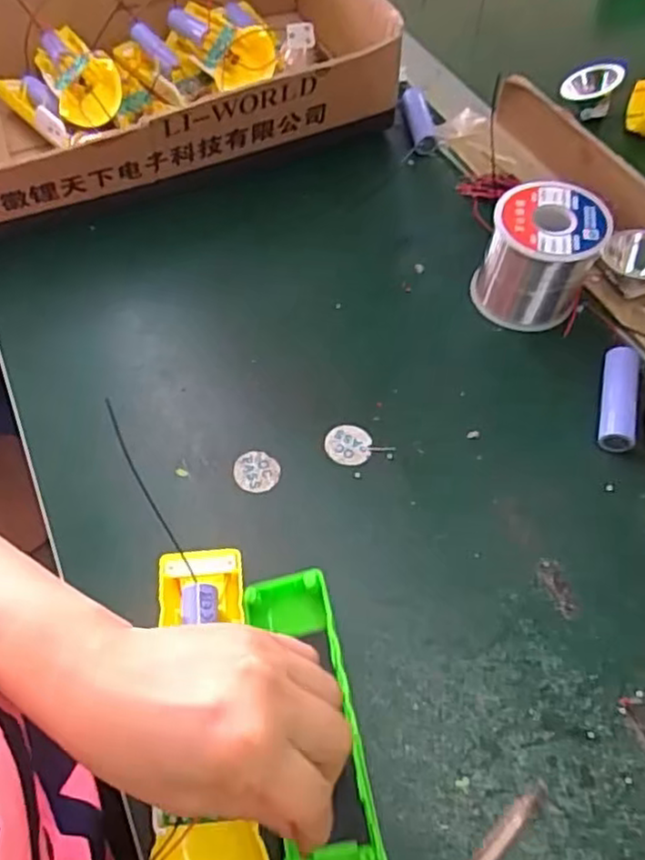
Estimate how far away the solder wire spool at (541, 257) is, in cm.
43.2
